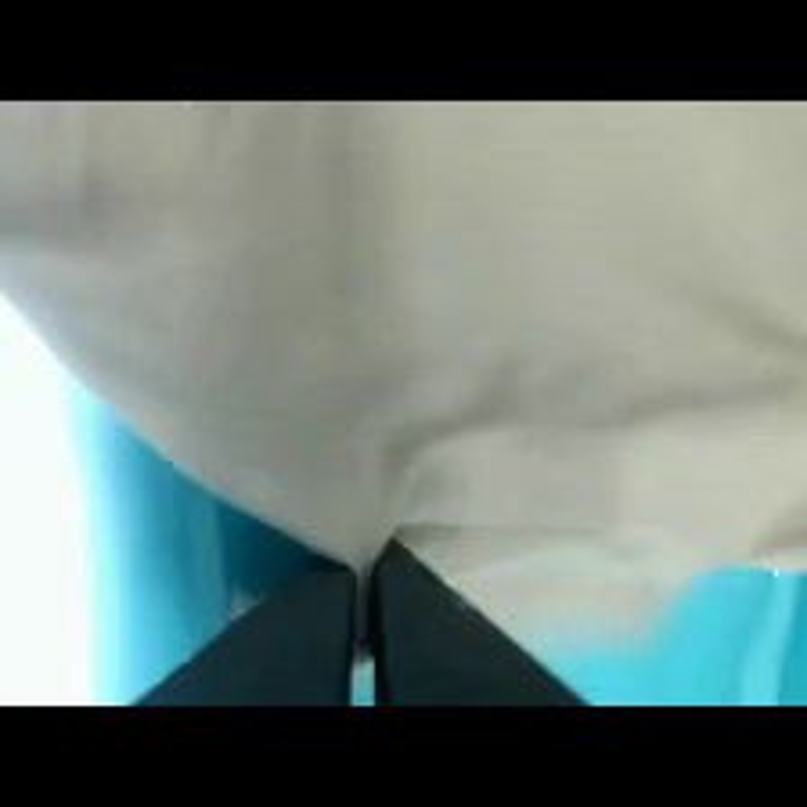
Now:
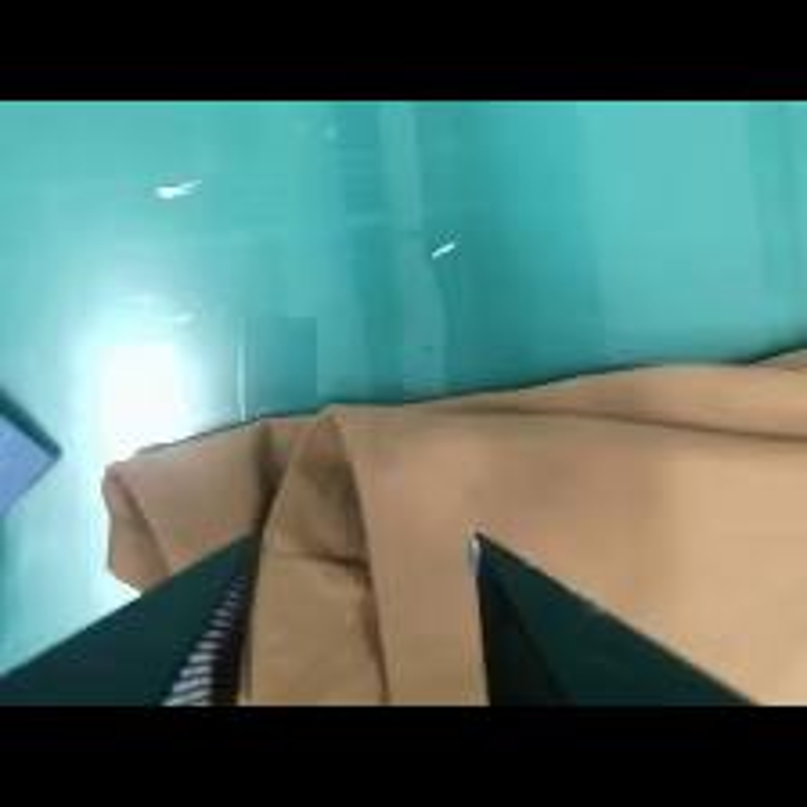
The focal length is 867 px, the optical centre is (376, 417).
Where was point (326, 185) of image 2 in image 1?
out of view
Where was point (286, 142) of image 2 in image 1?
out of view
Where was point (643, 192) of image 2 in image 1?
out of view
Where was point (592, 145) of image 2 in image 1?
out of view
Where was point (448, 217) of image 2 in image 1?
out of view
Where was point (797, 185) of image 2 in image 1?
out of view
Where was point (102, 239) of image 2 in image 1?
out of view
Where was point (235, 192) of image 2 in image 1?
out of view
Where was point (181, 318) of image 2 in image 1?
out of view
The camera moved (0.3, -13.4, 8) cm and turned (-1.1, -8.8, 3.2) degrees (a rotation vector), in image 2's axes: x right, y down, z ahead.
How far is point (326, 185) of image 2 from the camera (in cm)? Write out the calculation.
In image 1: out of view, so can't triangulate
Depth ≈ 23.7 cm
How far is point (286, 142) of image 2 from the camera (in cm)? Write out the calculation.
In image 1: out of view, so can't triangulate
Depth ≈ 23.5 cm
